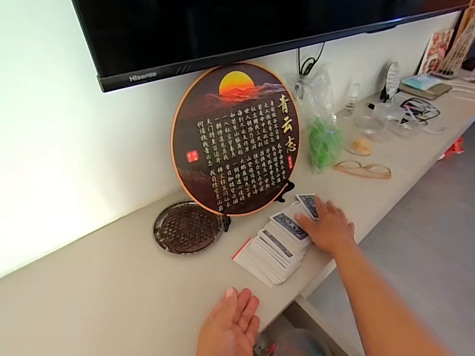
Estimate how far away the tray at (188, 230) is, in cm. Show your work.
Endpoints: (153, 227), (222, 227)
Real size ≈ 14.8 cm
Size in pixels = 222 - 153 = 69 px
Focal length ≈ 240 px
Distance from the camera = focal length · real size / size in pixels = 240 · 14.8 / 69 = 51.5 cm
